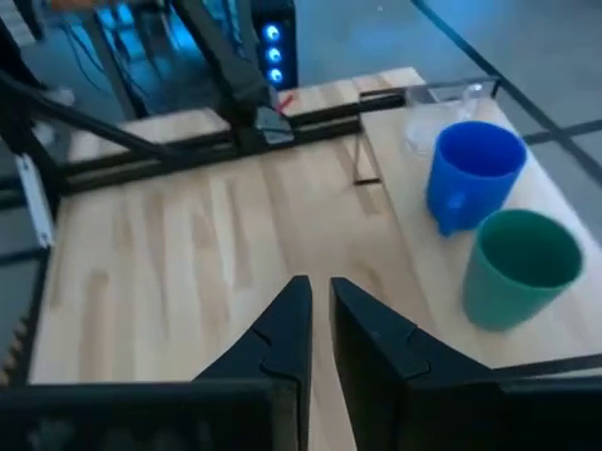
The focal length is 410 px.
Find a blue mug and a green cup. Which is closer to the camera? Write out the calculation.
Blue mug: at (480, 150), depth ≈ 43.8 cm
Green cup: at (524, 263), depth ≈ 35.8 cm
Depths: 35.8 < 43.8
Closer: green cup
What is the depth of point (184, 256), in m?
0.646
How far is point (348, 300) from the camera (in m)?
0.090
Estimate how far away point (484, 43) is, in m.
2.567
